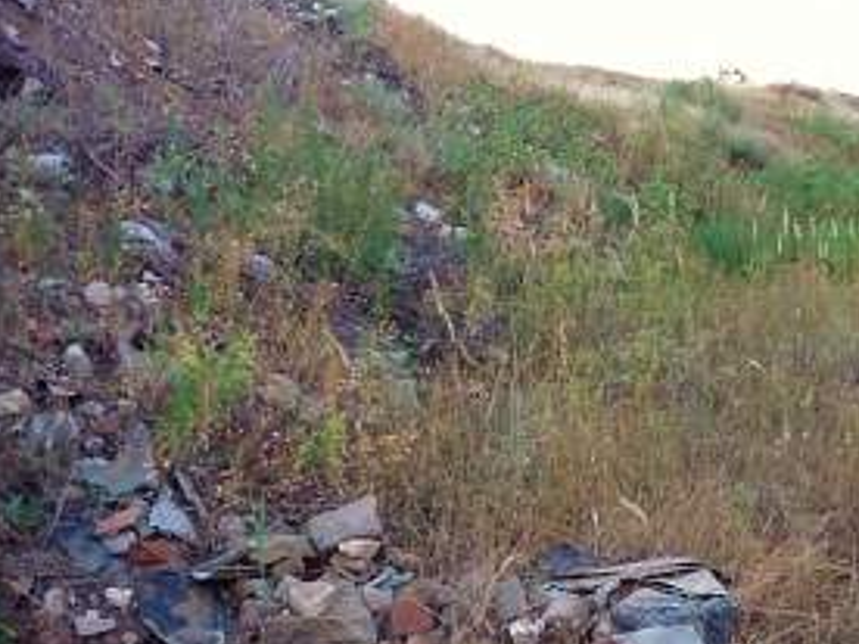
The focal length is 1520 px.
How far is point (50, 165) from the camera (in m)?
5.352
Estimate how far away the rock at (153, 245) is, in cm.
518.4
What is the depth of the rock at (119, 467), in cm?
382.6
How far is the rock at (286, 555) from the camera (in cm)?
361.9
